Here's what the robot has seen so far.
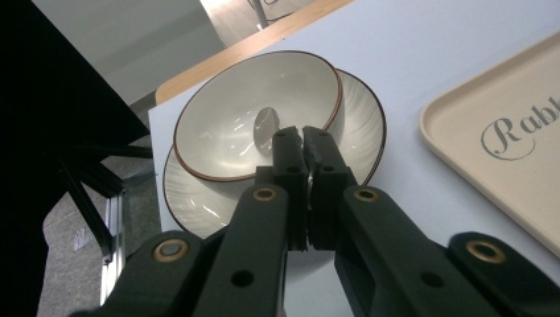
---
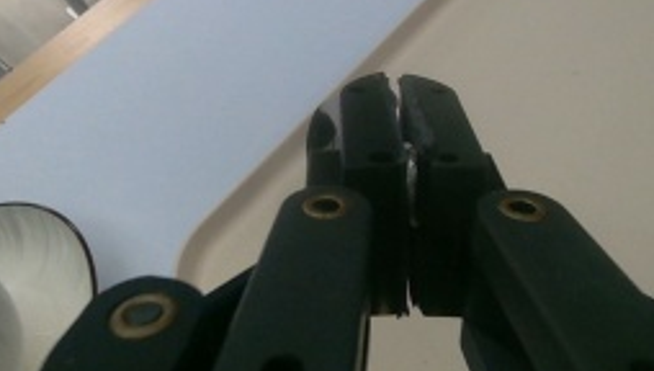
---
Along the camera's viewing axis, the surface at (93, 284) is 24.1 cm out.
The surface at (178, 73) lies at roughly 36.0 cm from the camera.
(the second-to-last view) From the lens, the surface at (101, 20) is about 133.5 cm away.
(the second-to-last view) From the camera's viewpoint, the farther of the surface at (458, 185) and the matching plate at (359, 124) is the matching plate at (359, 124).
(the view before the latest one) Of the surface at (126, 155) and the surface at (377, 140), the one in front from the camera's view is the surface at (377, 140).
